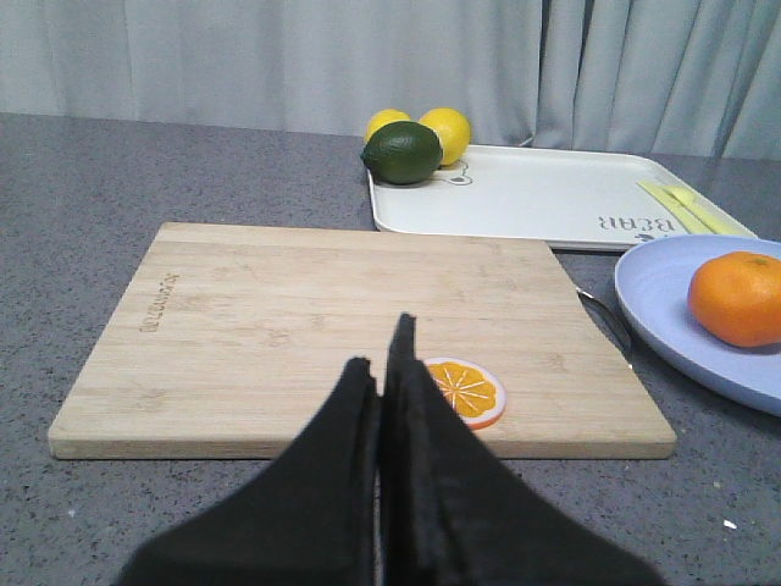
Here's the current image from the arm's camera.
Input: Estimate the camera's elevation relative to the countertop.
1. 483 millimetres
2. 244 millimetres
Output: 2
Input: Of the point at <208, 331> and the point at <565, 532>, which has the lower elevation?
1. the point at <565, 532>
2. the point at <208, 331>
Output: 2
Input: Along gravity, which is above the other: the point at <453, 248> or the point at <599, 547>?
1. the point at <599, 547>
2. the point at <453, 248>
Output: 1
